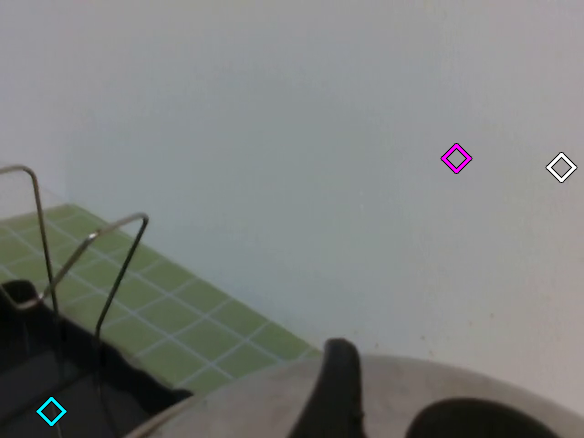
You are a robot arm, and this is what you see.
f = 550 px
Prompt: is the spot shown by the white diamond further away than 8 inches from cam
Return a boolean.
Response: True

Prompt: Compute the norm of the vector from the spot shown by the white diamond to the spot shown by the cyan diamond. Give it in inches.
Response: 13.9 inches.

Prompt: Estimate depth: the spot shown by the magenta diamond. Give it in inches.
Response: 14.2 inches.

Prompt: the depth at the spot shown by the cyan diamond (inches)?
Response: 14.4 inches.

